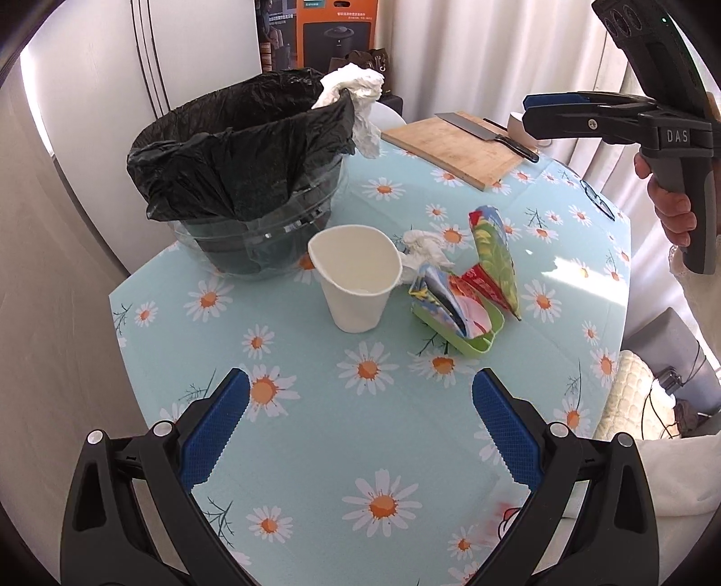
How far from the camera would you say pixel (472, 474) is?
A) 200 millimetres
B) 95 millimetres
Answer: A) 200 millimetres
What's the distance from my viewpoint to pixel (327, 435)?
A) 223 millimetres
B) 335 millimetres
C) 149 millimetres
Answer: A) 223 millimetres
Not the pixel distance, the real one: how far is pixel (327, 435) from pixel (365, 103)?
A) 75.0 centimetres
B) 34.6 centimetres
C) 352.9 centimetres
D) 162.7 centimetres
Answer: B) 34.6 centimetres
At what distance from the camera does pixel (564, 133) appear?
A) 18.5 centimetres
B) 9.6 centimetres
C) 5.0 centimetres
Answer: B) 9.6 centimetres
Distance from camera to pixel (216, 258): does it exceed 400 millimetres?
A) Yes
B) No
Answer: B) No
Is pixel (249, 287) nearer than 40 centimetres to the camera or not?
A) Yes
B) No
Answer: A) Yes
